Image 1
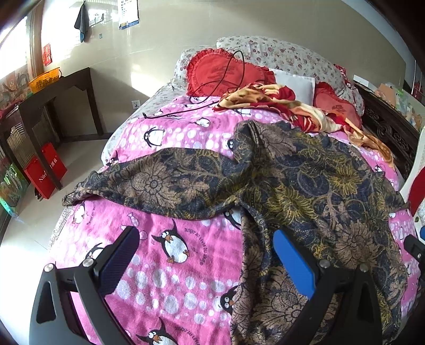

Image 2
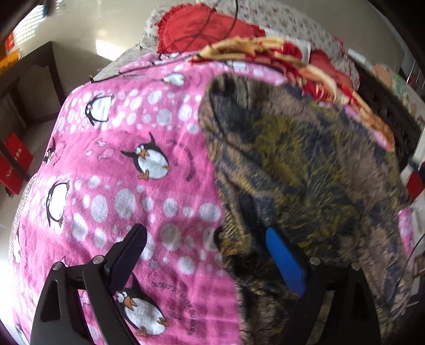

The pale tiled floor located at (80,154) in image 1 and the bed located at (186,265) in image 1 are 66 inches apart.
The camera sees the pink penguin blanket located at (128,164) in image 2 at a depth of 5 inches.
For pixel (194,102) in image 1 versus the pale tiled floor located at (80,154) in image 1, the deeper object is the pale tiled floor located at (80,154) in image 1.
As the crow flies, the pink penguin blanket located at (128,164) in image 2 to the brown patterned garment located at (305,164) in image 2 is 7 inches.
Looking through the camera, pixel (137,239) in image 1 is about 4 inches away.
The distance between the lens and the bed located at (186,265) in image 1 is 7 inches.
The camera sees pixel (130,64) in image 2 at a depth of 12 inches.
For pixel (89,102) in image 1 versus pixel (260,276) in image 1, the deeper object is pixel (89,102) in image 1.
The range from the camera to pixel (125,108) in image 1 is 51 inches.
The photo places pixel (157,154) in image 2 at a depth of 6 inches.
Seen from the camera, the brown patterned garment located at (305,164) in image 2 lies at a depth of 6 inches.
